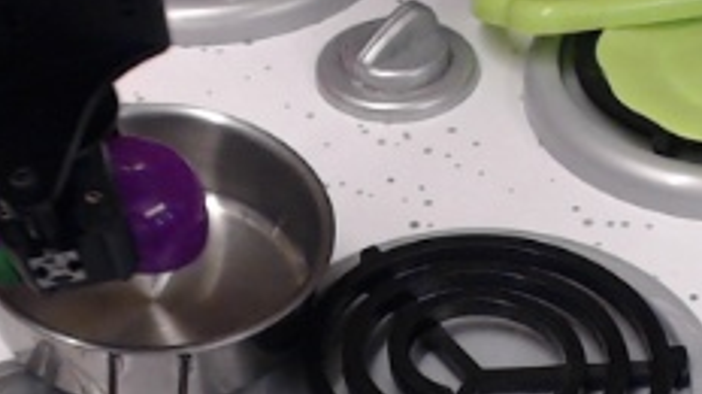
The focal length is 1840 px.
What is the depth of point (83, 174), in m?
0.41
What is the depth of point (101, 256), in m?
0.45
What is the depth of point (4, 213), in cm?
41.1
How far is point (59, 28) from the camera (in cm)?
39.6
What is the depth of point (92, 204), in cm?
41.5
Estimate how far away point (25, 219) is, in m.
0.41
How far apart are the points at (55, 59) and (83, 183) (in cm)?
2.7
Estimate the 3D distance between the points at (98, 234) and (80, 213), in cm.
2.2
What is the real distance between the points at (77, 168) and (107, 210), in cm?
1.4
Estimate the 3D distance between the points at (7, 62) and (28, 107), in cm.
1.2
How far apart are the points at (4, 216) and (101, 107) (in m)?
0.07
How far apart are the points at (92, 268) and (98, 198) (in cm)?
3.8
